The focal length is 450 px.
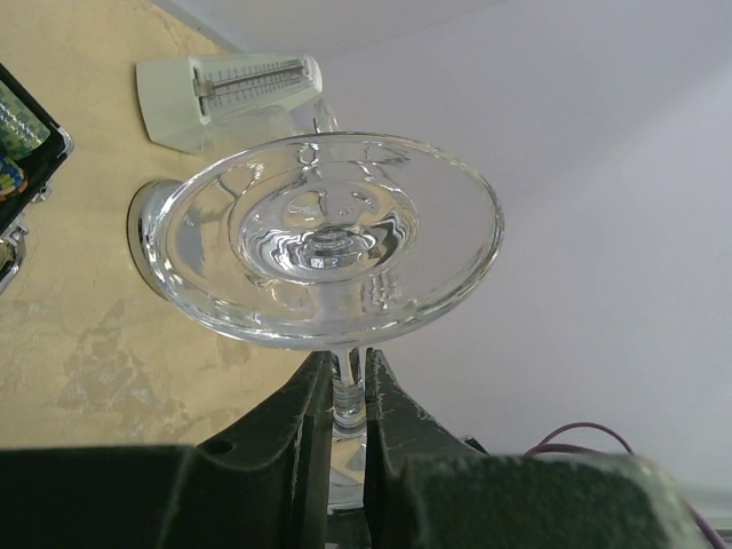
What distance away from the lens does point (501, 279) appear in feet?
2.907

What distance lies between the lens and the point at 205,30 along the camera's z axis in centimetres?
68.2

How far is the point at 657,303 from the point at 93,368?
0.884 meters

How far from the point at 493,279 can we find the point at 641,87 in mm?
428

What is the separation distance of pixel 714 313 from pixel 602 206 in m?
0.276

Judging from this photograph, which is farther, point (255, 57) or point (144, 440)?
point (255, 57)

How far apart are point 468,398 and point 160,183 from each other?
71.3 centimetres

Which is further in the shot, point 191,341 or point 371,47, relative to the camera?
point 371,47

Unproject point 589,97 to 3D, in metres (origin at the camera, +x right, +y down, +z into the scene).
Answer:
(0.395, -0.329, 0.807)

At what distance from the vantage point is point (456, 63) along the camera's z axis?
862mm

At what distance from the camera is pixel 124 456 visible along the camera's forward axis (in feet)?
0.106

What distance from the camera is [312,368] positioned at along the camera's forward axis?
11.4 cm

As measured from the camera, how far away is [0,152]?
32.6 cm

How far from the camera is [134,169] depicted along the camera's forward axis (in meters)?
0.490

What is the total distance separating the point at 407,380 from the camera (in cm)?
96.3

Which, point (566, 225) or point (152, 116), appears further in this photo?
point (566, 225)

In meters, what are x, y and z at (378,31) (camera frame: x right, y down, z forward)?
(0.009, -0.472, 0.847)
